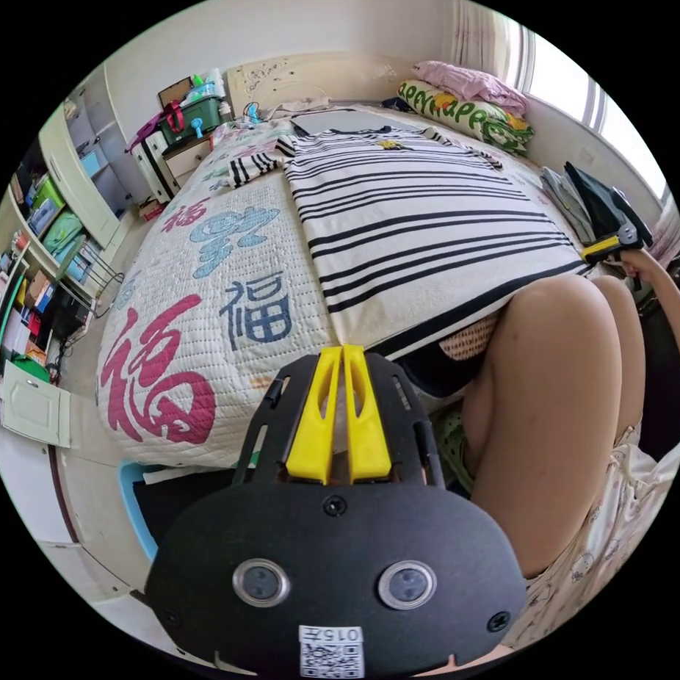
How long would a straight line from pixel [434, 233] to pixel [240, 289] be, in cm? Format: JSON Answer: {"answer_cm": 26.2}
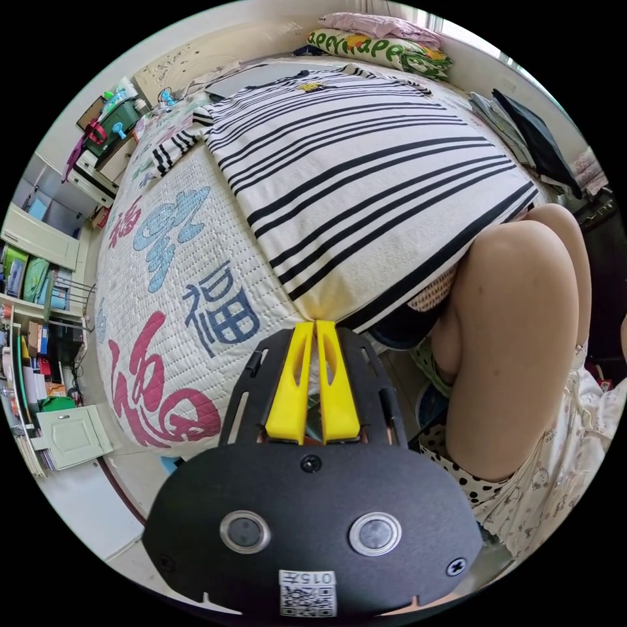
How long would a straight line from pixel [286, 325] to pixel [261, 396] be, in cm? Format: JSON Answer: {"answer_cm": 11.2}
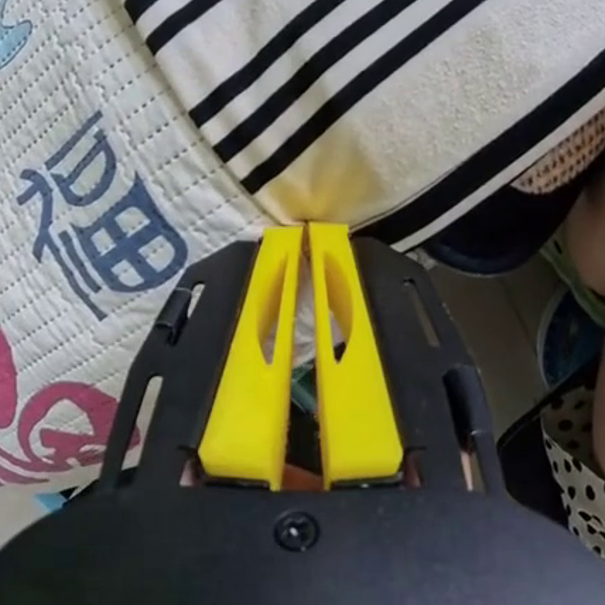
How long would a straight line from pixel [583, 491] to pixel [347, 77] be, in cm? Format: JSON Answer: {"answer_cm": 45.5}
